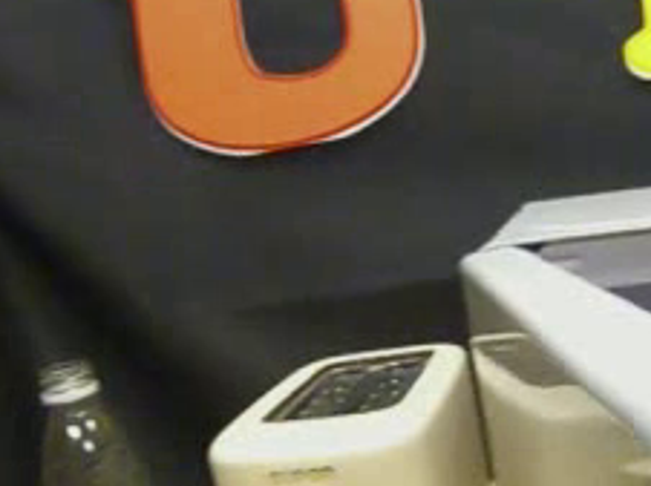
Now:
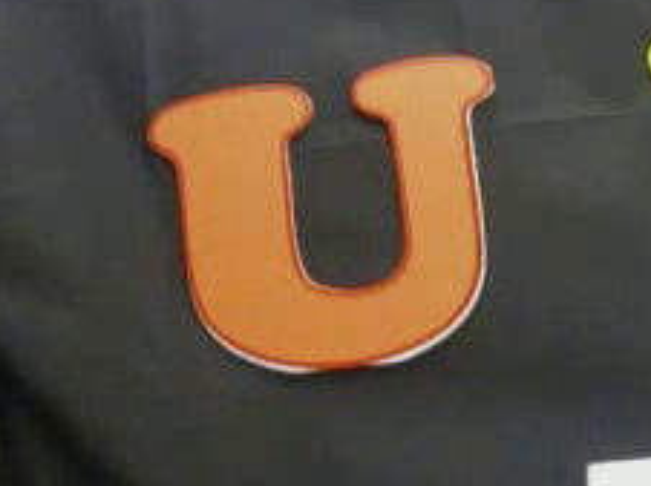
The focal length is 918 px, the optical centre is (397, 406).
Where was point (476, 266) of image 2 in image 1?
[415, 43]
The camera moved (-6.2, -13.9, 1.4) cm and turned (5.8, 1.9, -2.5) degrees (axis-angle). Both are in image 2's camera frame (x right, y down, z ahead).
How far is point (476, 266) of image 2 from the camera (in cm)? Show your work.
Same point in image 1: (415, 43)
Lens distortion: too large to triangulate
Depth by eye ≈ 76.8 cm
